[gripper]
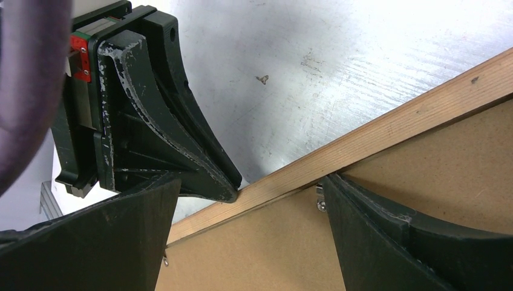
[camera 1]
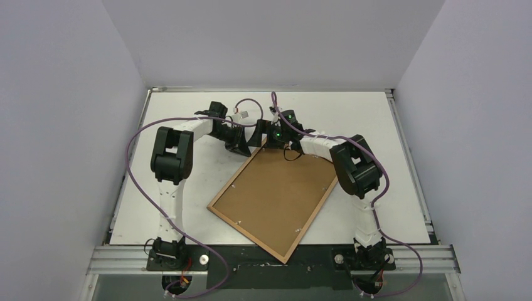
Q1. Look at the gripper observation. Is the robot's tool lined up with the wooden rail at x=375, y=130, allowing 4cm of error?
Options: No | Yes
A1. No

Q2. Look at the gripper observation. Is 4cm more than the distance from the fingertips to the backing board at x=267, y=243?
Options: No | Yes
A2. No

